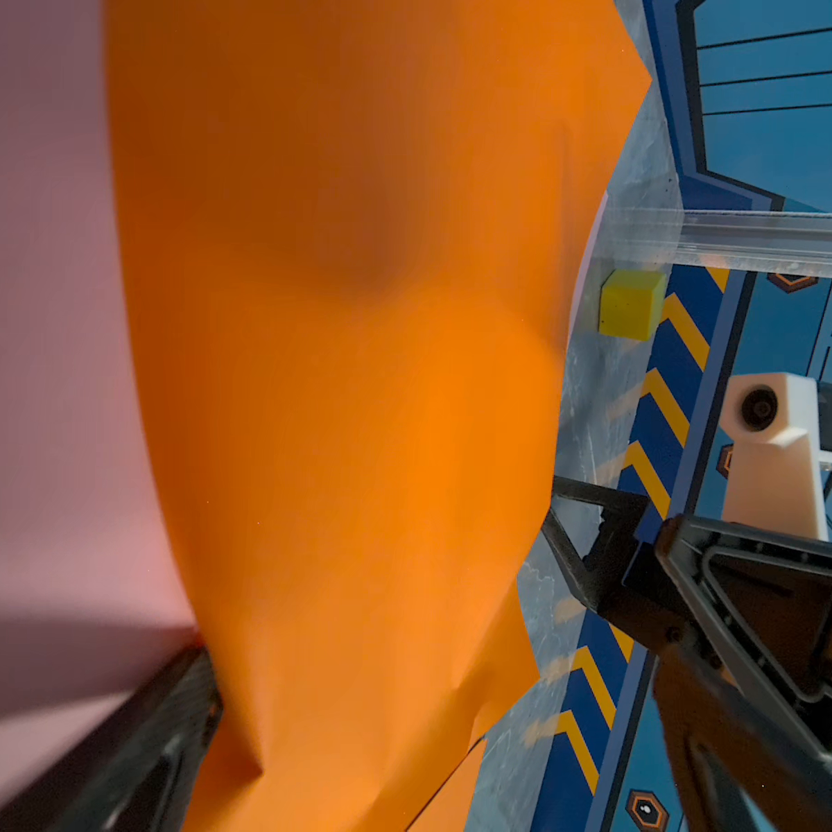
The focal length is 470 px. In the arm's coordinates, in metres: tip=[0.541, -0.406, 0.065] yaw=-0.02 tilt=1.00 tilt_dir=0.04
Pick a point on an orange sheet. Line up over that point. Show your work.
Orange sheet: at (365, 160)
Where the gripper would land: (297, 587)
Offset right in the image ≈ 0.021 m
Offset up in the image ≈ 0.089 m
Image right, in the arm's axes = (cos(yaw), sin(yaw)) = (cos(-0.02), sin(-0.02)) = (1.000, -0.020)
Image up, in the arm's axes = (-sin(yaw), cos(yaw)) = (0.020, 1.000)
Move = offset right × image right + offset up × image up = 0.021 × (1.000, -0.020) + 0.089 × (0.020, 1.000) = (0.023, 0.089) m
New position = tip + move = (0.541, -0.406) + (0.023, 0.089) = (0.564, -0.317) m
Distance to move = √(0.023² + 0.089²) = 0.092 m
Lined up to begin with (within 0.02 m)? 0.092 ≥ 0.02, so no
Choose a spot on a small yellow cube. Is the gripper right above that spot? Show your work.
Small yellow cube: at (634, 290)
Where the gripper would land: (297, 587)
Offset right in the image ≈ 0.235 m
Offset up in the image ≈ 0.033 m
Image right, in the arm's axes = (cos(yaw), sin(yaw)) = (cos(-0.02), sin(-0.02)) = (1.000, -0.020)
Image up, in the arm's axes = (-sin(yaw), cos(yaw)) = (0.020, 1.000)
Move = offset right × image right + offset up × image up = 0.235 × (1.000, -0.020) + 0.033 × (0.020, 1.000) = (0.236, 0.028) m
New position = tip + move = (0.541, -0.406) + (0.236, 0.028) = (0.777, -0.378) m
Distance to move = √(0.236² + 0.028²) = 0.238 m
Lined up (within 0.02 m)? 0.238 ≥ 0.02, so no
